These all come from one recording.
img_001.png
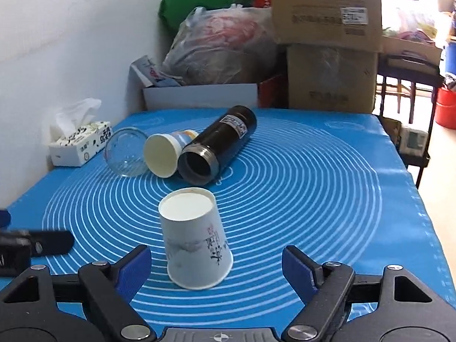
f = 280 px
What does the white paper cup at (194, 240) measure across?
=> approx. 0.058 m
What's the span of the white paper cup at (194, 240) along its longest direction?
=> approx. 0.099 m
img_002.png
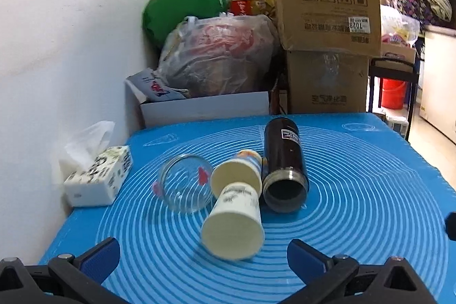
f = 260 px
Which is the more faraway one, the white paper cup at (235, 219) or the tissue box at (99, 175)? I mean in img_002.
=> the tissue box
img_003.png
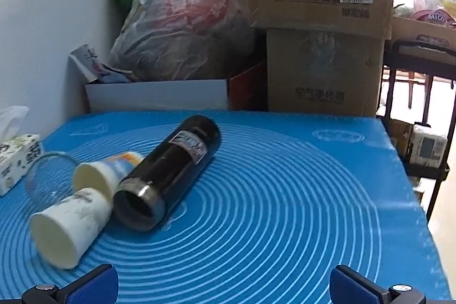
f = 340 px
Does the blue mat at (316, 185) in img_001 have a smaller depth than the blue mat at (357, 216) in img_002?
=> nope
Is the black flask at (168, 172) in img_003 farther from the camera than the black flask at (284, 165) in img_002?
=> yep
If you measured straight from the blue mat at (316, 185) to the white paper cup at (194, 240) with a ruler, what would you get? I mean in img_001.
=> approx. 0.234 m
